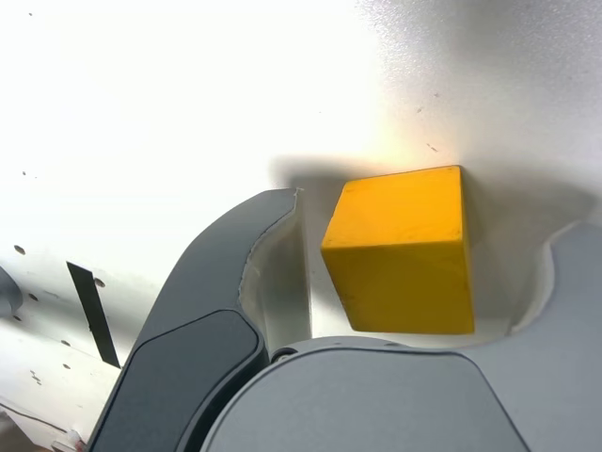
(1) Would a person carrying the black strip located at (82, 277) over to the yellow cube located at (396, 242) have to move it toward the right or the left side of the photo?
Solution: Right.
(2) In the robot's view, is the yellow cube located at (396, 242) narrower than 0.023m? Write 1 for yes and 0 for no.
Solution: 0
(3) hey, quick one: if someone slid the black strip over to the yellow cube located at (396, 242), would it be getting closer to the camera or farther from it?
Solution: Closer.
